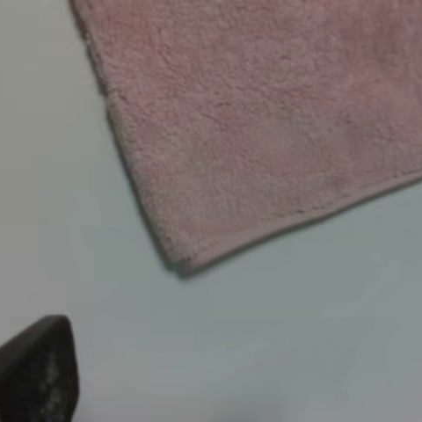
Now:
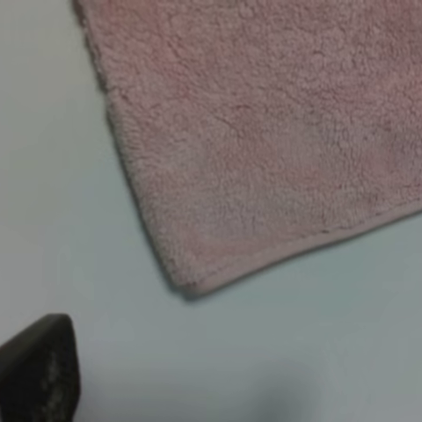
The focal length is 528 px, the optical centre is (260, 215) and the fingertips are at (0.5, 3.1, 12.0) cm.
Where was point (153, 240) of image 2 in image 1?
[151, 222]
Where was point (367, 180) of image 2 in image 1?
[333, 166]
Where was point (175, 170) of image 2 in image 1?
[168, 159]
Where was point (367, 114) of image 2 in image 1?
[330, 109]
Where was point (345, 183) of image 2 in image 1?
[315, 168]
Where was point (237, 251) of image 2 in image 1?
[225, 230]
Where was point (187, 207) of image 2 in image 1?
[180, 191]
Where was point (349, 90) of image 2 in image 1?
[314, 88]
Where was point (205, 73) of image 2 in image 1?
[191, 76]
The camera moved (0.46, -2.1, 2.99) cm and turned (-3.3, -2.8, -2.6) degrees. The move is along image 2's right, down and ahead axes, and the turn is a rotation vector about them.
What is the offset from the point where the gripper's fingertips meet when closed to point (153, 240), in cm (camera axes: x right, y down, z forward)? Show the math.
Same point in image 1: (151, 222)
Lens distortion: small
With the camera's turn undone = (151, 222) rotated by (3.3, 2.8, 2.6) degrees = (178, 187)
Disparity in y = 187 - 240 = -53 px
Pixels from centre = 187 - 215 = -28 px
Depth = (focal length * move down - pixels from centre * move ahead) / disparity = (528 * (-2.1) - (-28) * 2.99) / (-53) = (-1108.8 - (-83.72)) / (-53) = -1025.08 / (-53) = 19.3 cm
Right of the camera = (x - centre x) * depth / focal length = (153 - 260) * 19.3 / 528 = -3.9 cm
Down from the camera = (y - centre y) * depth / focal length = (240 - 215) * 19.3 / 528 = 0.9 cm
From the fingertips = (right, down, depth) - fingertips = (-3.9, 0.9, 19.3) - (0.5, 3.1, 12.0) = (-4.4, -2.2, 7.3) cm
If I closed now, would that point be between the fingertips? no
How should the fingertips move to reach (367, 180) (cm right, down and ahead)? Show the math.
Same point in image 1: (333, 166)
Lens distortion: small
With the camera's turn undone = (333, 166) rotated by (3.3, 2.8, 2.6) degrees = (363, 139)
Disparity in y = 139 - 180 = -41 px
Pixels from centre = 139 - 215 = -76 px
Depth = (focal length * move down - pixels from centre * move ahead) / disparity = (528 * (-2.1) - (-76) * 2.99) / (-41) = (-1108.8 - (-227.24)) / (-41) = -881.56 / (-41) = 21.5 cm
Right of the camera = (x - centre x) * depth / focal length = (367 - 260) * 21.5 / 528 = 4.4 cm
Down from the camera = (y - centre y) * depth / focal length = (180 - 215) * 21.5 / 528 = -1.4 cm
From the fingertips = (right, down, depth) - fingertips = (4.4, -1.4, 21.5) - (0.5, 3.1, 12.0) = (3.9, -4.5, 9.5) cm
If I closed now, would that point be between the fingertips? no
